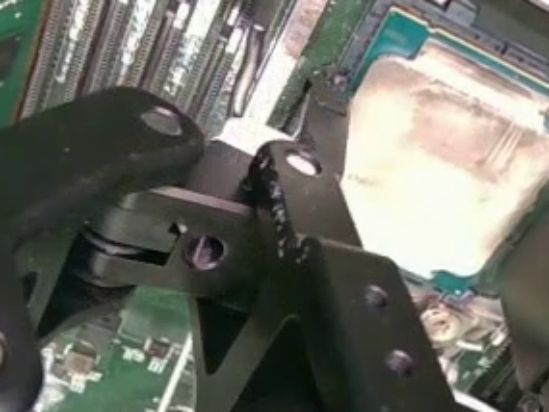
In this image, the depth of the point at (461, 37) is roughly 137 mm.
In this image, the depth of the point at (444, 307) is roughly 171 mm.
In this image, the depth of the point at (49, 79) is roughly 153 mm.
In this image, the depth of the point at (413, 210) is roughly 155 mm.
